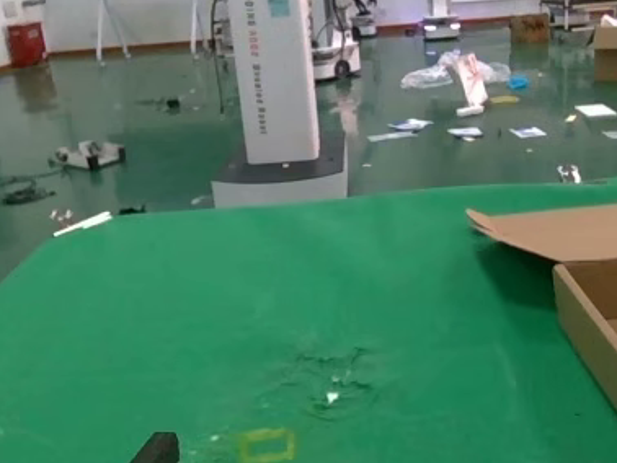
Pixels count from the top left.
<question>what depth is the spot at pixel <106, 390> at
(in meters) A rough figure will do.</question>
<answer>0.5 meters.</answer>
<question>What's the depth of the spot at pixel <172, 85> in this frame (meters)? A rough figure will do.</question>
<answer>5.2 meters.</answer>
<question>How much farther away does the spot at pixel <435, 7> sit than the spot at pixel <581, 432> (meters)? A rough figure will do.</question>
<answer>5.5 meters.</answer>
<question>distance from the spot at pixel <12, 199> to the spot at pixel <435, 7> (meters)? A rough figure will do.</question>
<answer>4.3 meters.</answer>
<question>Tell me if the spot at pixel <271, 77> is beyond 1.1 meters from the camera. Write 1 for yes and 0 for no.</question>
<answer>1</answer>
